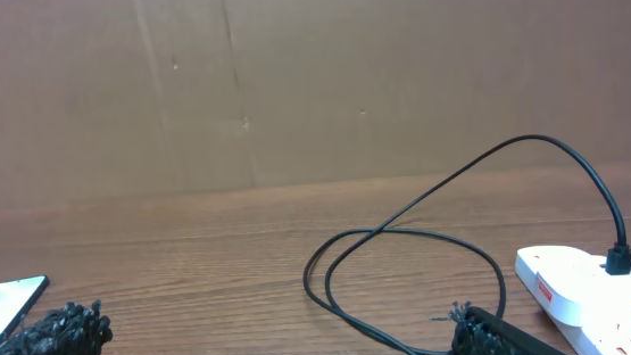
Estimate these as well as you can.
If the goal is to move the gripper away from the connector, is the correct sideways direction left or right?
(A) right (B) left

(B)

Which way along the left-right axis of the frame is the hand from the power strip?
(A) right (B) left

(B)

